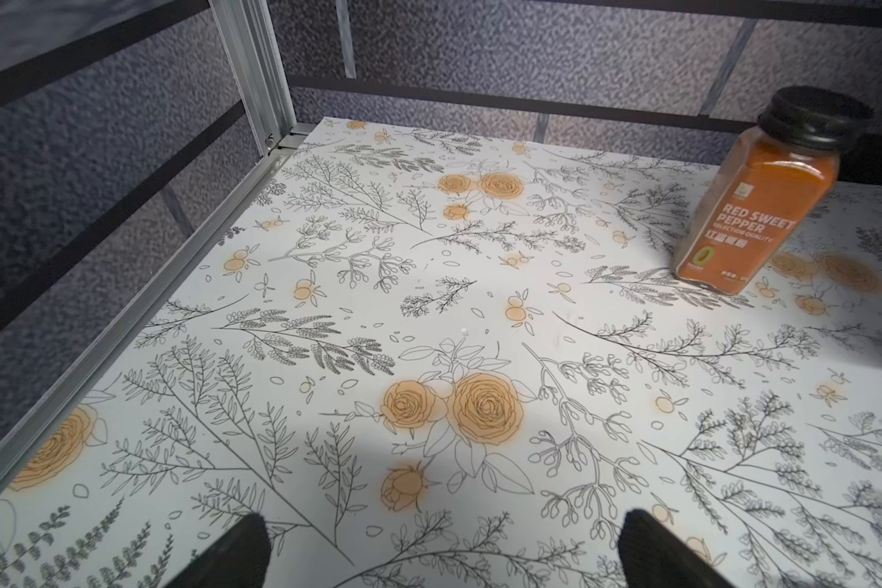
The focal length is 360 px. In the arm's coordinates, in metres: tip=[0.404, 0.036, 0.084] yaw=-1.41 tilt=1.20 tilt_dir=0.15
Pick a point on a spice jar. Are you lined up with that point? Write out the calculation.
Spice jar: at (777, 171)
Where the gripper would land if lowered straight down: (436, 575)
Gap right in the picture ≈ 0.177 m
Gap up in the picture ≈ 0.153 m
Picture right, in the arm's axes = (cos(yaw), sin(yaw)) = (cos(-1.41), sin(-1.41)) = (0.160, -0.987)
Picture up, in the arm's axes = (-sin(yaw), cos(yaw)) = (0.987, 0.160)
Move = gap right × picture right + gap up × picture up = 0.177 × (0.160, -0.987) + 0.153 × (0.987, 0.160) = (0.179, -0.150) m
Target = tip + move = (0.404, 0.036) + (0.179, -0.150) = (0.583, -0.114) m
Distance to move = √(0.179² + (-0.150)²) = 0.234 m
Lined up (within 0.02 m)? 0.234 ≥ 0.02, so no
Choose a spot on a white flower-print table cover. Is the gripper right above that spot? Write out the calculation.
White flower-print table cover: at (433, 371)
Where the gripper would land if lowered straight down: (436, 575)
Gap right in the picture ≈ -0.003 m
Gap up in the picture ≈ 0.091 m
Picture right, in the arm's axes = (cos(yaw), sin(yaw)) = (cos(-1.41), sin(-1.41)) = (0.160, -0.987)
Picture up, in the arm's axes = (-sin(yaw), cos(yaw)) = (0.987, 0.160)
Move = gap right × picture right + gap up × picture up = -0.003 × (0.160, -0.987) + 0.091 × (0.987, 0.160) = (0.089, 0.018) m
Target = tip + move = (0.404, 0.036) + (0.089, 0.018) = (0.493, 0.054) m
Distance to move = √(0.089² + 0.018²) = 0.091 m
Lined up (within 0.02 m)? 0.091 ≥ 0.02, so no
